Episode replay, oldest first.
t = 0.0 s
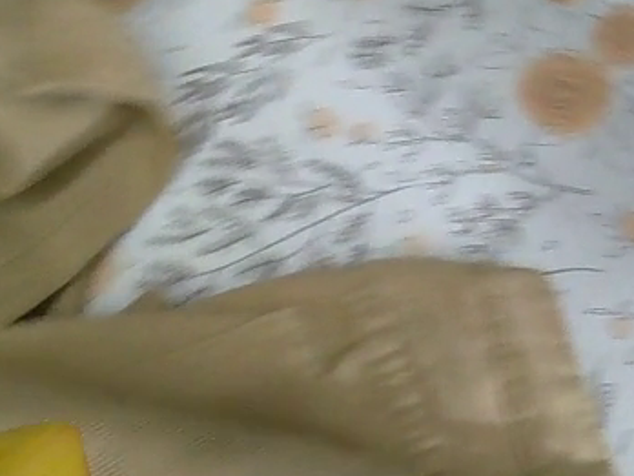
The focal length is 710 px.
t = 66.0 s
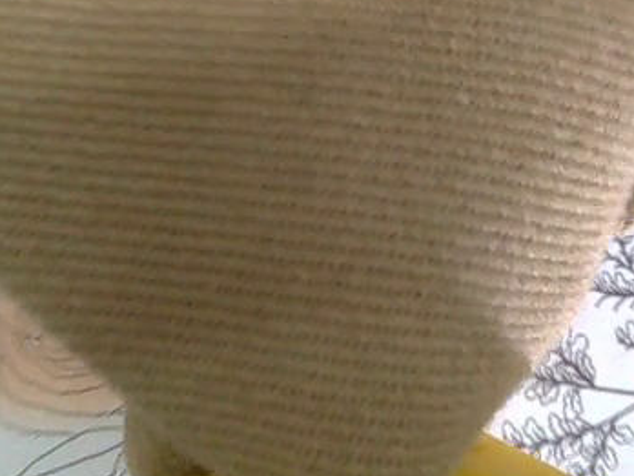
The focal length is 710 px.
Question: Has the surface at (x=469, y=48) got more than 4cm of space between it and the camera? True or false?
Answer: true

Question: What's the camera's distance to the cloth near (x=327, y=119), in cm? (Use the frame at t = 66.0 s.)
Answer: 6.1cm

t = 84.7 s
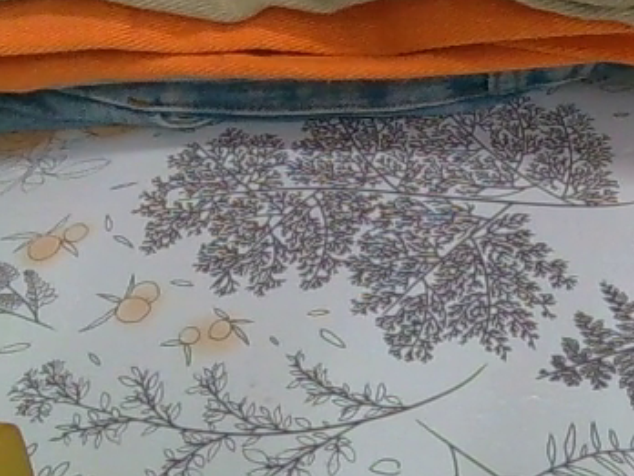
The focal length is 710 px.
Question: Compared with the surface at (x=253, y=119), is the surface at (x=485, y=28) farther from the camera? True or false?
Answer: false

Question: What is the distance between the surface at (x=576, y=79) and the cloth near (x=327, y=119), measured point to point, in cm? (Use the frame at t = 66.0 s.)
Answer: 2.3cm

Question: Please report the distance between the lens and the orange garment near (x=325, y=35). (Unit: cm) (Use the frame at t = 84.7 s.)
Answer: 20.9cm

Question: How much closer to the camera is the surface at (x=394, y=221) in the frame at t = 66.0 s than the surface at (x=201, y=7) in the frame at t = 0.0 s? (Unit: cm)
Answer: 26.8cm

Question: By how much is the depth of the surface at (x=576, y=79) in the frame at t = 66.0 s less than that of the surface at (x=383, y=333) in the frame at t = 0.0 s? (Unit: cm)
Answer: 20.5cm

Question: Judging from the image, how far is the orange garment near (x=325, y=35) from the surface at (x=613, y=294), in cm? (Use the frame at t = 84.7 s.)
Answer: 11.0cm

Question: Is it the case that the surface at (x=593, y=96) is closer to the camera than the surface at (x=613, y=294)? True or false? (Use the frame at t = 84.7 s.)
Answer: false

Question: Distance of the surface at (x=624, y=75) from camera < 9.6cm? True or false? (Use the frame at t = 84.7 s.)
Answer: false

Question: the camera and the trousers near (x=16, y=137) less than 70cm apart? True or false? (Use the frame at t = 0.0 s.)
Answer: true

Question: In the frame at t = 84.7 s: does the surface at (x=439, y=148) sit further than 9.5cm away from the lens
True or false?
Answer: true

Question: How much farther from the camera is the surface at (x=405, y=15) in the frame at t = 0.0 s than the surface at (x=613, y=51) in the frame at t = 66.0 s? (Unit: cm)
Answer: 25.4cm

